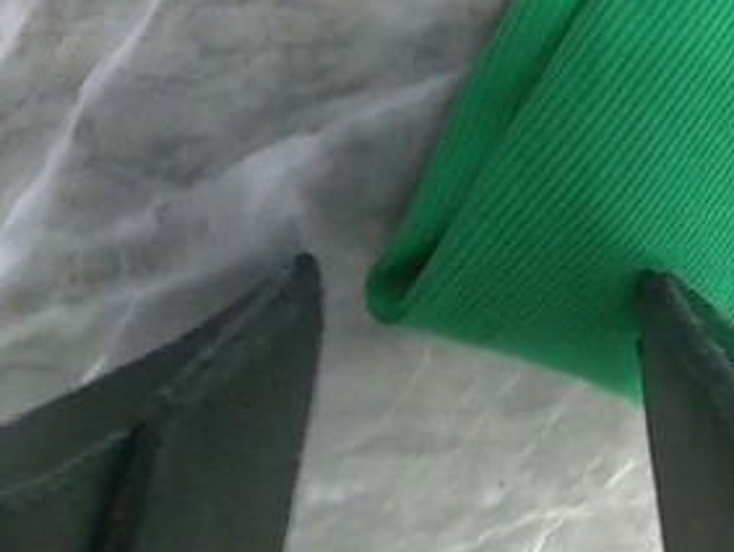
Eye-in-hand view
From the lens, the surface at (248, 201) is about 5.8 in away.
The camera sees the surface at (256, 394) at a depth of 4.0 in.
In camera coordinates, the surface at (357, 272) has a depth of 6.3 in.
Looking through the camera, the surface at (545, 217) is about 5.9 in away.
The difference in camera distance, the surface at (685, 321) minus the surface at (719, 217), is -1.3 in.
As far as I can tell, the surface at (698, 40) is 5.6 in from the camera.
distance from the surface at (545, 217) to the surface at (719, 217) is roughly 1.2 in
